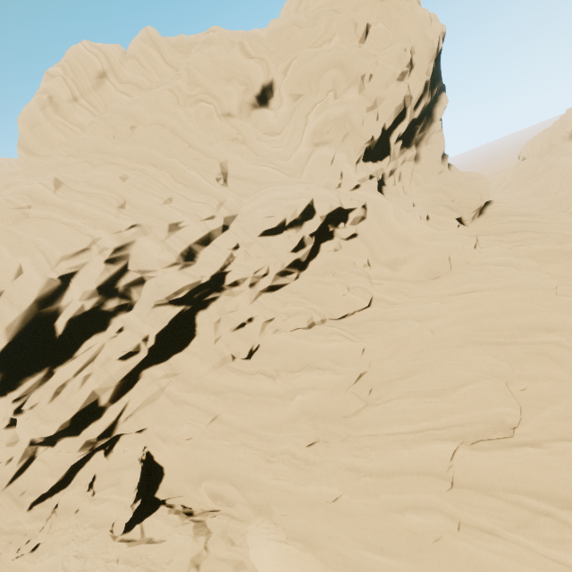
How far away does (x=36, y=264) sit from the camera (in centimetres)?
1346

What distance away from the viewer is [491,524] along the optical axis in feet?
36.4

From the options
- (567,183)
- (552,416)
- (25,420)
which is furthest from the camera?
(567,183)

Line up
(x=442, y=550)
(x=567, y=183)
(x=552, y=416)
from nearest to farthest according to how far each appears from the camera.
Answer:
(x=442, y=550) → (x=552, y=416) → (x=567, y=183)

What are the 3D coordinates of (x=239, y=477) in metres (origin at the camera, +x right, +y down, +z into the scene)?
(-2.32, 9.48, 14.15)

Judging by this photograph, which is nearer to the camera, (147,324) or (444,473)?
(444,473)

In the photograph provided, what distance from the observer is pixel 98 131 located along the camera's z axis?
2009cm

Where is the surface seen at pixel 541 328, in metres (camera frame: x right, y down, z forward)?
(12.50, 2.08, 14.02)

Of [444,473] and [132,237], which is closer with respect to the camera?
[444,473]

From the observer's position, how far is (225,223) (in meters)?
17.7

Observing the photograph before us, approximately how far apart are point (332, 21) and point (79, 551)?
34.4 meters

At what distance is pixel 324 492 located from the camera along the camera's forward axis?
42.4 ft

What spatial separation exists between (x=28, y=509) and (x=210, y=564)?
11.6 m

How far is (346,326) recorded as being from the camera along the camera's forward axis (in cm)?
1739

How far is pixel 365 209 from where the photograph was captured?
1883cm

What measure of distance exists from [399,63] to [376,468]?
24.0m

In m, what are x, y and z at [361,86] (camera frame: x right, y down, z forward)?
(4.91, -13.00, 18.61)

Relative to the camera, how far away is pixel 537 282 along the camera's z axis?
15.5m

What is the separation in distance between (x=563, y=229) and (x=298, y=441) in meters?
21.9

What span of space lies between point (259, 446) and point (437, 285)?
13889 millimetres

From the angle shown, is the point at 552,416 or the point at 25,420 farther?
the point at 25,420

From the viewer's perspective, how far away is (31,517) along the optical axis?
15812mm

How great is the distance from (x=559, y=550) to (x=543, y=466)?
261 cm
